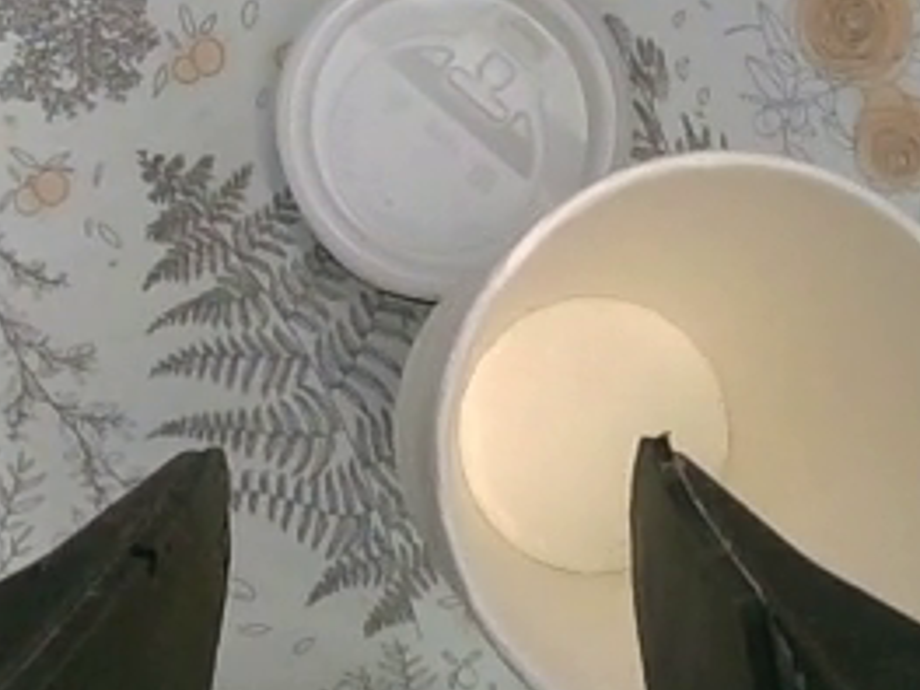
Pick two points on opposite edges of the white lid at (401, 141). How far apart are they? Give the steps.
Real size ≈ 9.0 cm
Opposite edges: (310, 216), (570, 4)
Size in the image = sqrt((570 - 310)^2 + (216 - 4)^2) = 335 px
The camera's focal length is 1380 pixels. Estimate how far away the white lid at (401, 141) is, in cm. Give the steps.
Depth = focal length * real size / size in the image = 1380 * 9.0 / 335 = 37.1 cm
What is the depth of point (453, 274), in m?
0.370
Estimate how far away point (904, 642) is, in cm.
9.2
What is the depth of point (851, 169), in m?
0.428
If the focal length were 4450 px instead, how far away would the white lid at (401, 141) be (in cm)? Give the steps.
Depth = focal length * real size / size in the image = 4450 * 9.0 / 335 = 119.6 cm
